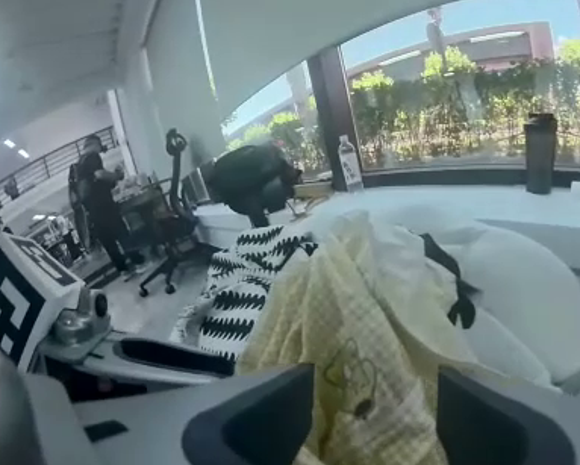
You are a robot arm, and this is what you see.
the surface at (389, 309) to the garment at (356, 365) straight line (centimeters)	4.5
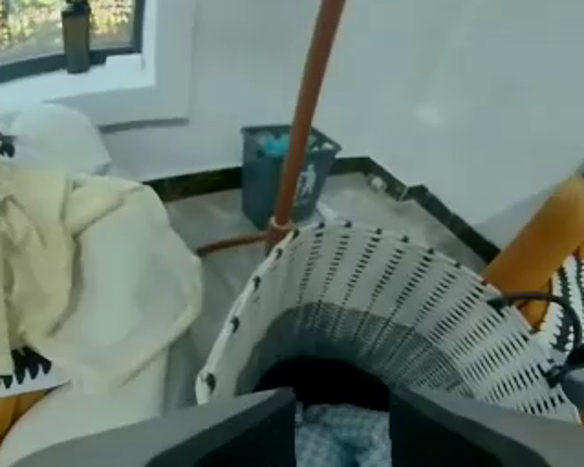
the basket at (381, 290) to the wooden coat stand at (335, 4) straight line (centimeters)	40.2
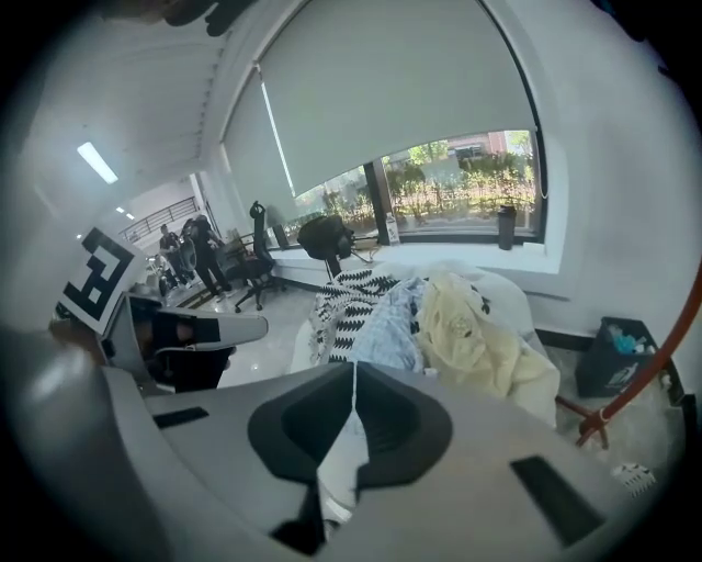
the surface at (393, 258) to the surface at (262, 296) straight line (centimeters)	171.3
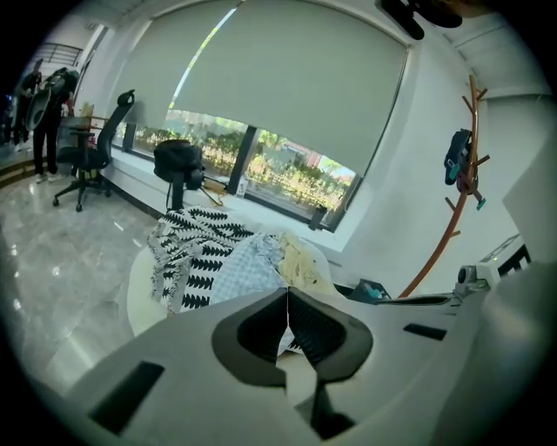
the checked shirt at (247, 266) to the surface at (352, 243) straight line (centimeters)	72.9
